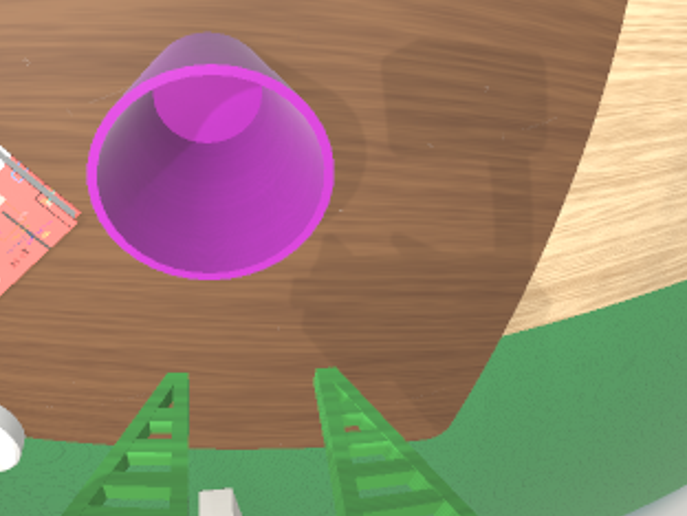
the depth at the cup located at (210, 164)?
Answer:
21.2 centimeters from the camera.
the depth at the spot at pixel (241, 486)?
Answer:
222.2 centimeters from the camera.
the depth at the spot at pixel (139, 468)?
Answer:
201.1 centimeters from the camera.
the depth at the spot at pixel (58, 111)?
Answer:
19.9 centimeters from the camera.
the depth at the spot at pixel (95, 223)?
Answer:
23.8 centimeters from the camera.
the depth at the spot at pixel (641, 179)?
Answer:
30.6 centimeters from the camera.
